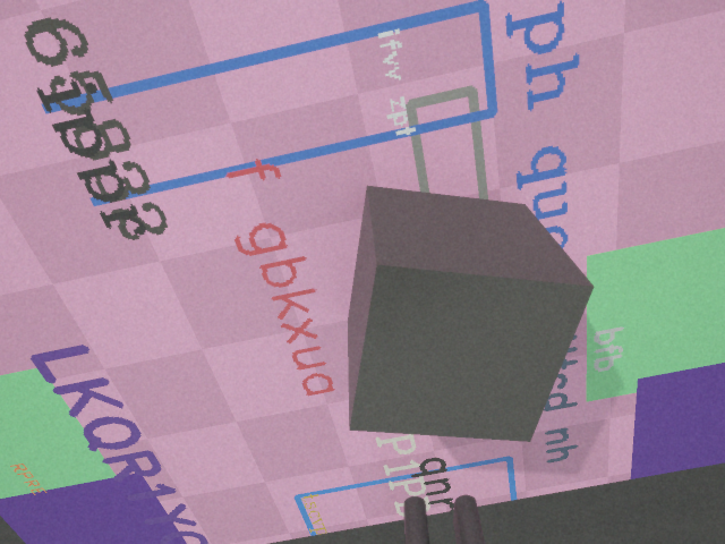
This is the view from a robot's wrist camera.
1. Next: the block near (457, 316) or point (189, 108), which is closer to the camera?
block near (457, 316)
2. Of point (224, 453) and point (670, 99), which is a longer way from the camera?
point (224, 453)
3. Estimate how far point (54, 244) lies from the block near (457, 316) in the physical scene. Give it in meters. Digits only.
0.128
